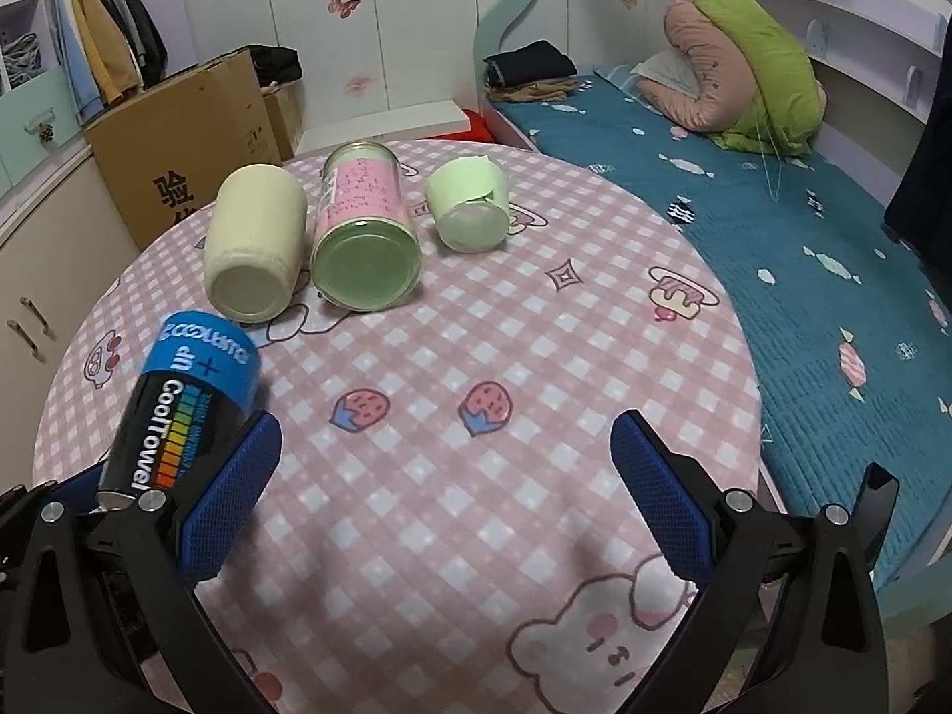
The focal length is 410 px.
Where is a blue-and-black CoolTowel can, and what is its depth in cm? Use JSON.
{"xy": [192, 397], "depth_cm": 15.1}
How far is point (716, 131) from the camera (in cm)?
106.6
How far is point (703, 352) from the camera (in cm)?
20.8
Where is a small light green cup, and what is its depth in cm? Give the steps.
Location: (466, 192)
Edges: (466, 156), (468, 252)
Apparent size = sqrt((468 - 466)**2 + (252 - 156)**2) = 96 px
Physical size ~ 6.7 cm
Distance from the camera = focal length * physical size / apparent size = 410 * 6.7 / 96 = 28.6 cm
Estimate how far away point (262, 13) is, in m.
1.18
